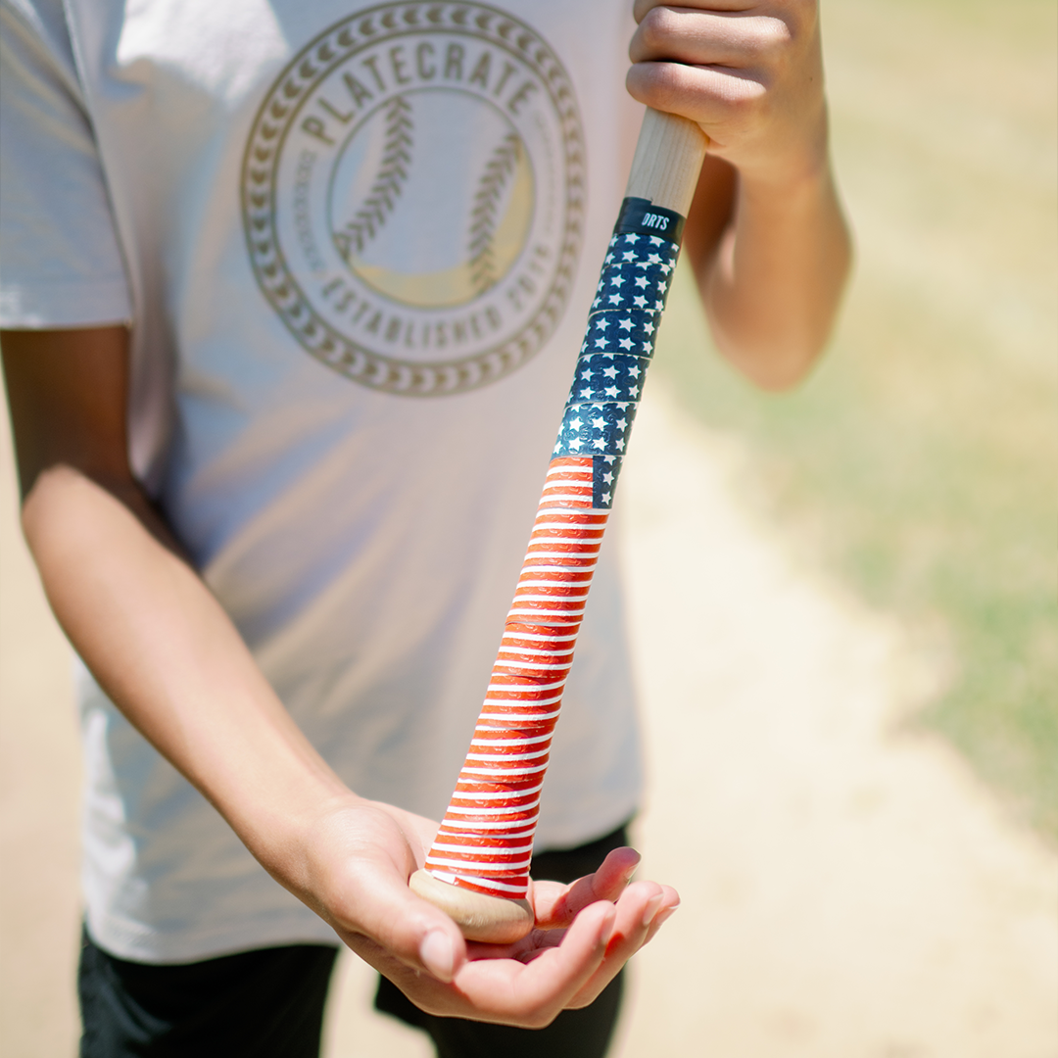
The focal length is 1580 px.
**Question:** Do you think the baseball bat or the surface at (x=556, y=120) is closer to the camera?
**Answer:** The baseball bat.

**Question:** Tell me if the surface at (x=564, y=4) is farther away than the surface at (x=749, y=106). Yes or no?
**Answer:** Yes.

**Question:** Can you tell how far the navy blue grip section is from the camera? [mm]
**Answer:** 716 mm.

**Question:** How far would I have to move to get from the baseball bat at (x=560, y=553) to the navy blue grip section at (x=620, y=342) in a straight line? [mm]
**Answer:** 100 mm.

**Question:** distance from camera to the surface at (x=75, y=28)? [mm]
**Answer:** 742 mm.

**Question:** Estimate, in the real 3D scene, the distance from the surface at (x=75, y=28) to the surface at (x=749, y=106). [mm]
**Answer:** 317 mm.

